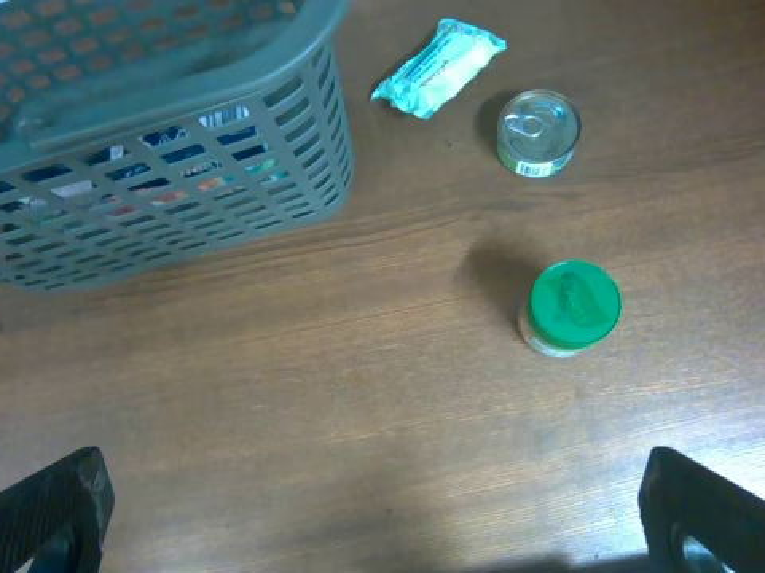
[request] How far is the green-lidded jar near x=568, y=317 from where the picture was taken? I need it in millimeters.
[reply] 384mm.
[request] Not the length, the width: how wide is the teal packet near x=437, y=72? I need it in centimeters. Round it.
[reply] 5cm.
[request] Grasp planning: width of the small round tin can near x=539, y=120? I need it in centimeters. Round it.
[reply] 7cm.
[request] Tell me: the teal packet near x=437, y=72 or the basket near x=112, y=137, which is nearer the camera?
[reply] The basket.
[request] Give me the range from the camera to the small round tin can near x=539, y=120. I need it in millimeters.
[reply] 479mm.
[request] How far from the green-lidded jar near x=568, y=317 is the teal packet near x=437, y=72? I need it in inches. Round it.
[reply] 11in.
